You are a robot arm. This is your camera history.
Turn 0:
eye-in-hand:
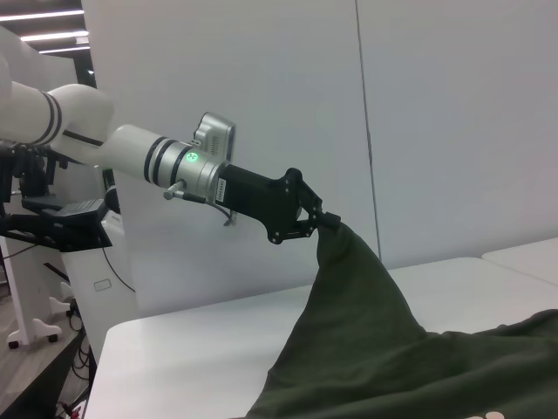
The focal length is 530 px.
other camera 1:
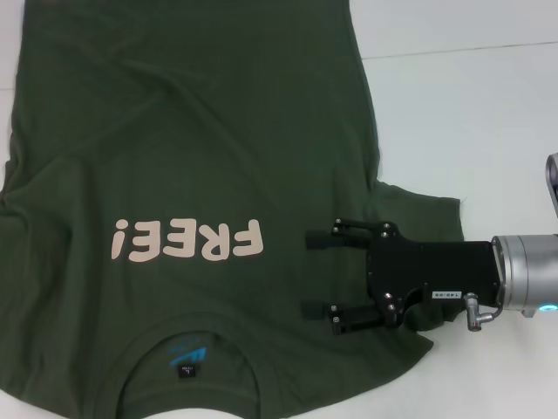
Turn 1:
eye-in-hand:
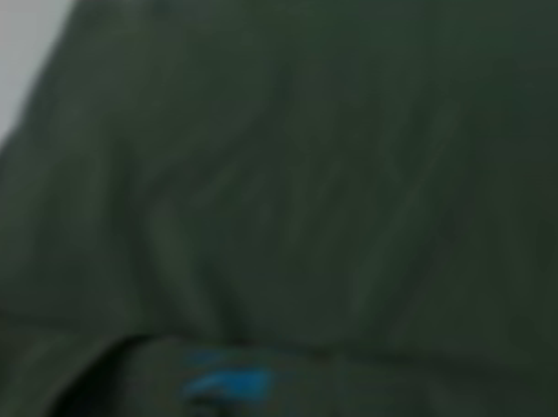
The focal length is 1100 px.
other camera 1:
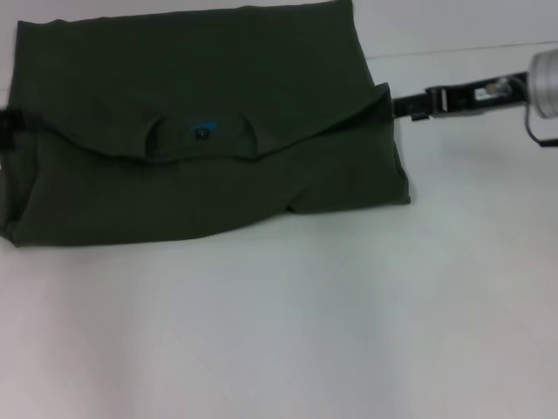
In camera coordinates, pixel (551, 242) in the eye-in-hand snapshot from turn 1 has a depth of 39.7cm.
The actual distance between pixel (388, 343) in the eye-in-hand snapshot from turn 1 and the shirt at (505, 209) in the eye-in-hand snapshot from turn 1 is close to 6.9cm.
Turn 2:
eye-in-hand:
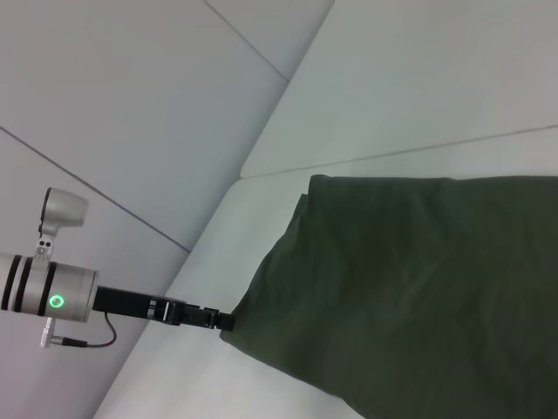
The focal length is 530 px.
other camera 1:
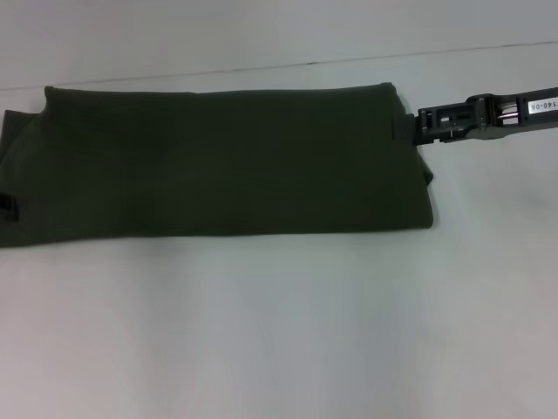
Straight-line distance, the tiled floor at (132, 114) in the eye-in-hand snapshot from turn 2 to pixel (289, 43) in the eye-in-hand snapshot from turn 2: 37.4cm.
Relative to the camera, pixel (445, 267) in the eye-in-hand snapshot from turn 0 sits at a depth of 87.4cm.
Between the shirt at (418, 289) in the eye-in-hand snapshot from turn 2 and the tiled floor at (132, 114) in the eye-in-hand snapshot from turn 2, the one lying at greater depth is the tiled floor.
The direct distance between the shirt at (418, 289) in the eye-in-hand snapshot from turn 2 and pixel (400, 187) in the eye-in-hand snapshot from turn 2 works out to 14.3cm.
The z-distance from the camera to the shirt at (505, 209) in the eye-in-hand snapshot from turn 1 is 42.0cm.
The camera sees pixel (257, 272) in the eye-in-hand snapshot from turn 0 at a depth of 87.5cm.
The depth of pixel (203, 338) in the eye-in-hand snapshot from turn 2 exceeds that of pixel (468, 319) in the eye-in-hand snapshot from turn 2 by 33.1cm.
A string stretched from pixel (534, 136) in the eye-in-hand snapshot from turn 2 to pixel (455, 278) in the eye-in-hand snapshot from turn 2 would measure 15.1cm.
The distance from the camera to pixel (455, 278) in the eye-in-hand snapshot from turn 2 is 44.3cm.
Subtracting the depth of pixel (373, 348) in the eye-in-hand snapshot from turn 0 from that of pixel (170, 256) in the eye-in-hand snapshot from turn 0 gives 29.1cm.
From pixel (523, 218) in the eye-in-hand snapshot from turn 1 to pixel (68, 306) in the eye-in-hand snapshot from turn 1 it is 22.5cm.
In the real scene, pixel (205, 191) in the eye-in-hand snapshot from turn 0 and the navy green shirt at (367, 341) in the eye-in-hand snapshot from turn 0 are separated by 24.3cm, point to point.
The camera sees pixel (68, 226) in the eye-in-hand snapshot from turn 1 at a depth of 57.7cm.
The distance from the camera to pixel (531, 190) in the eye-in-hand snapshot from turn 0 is 95.9cm.
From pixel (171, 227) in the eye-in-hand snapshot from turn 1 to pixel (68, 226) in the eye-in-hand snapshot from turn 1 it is 7.3cm.
